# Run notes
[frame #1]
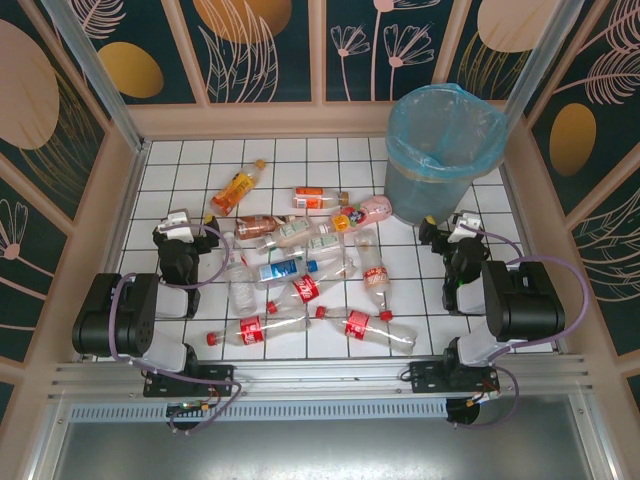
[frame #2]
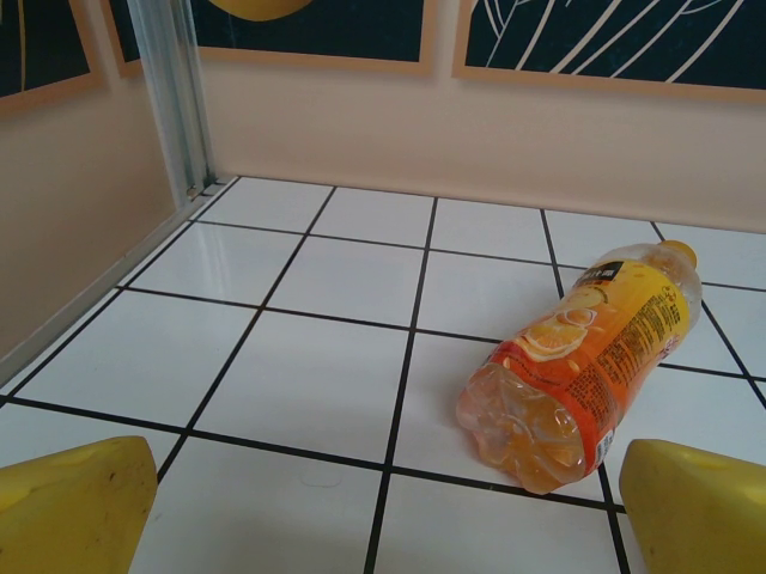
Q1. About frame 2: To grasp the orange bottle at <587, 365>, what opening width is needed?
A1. 5.4 centimeters

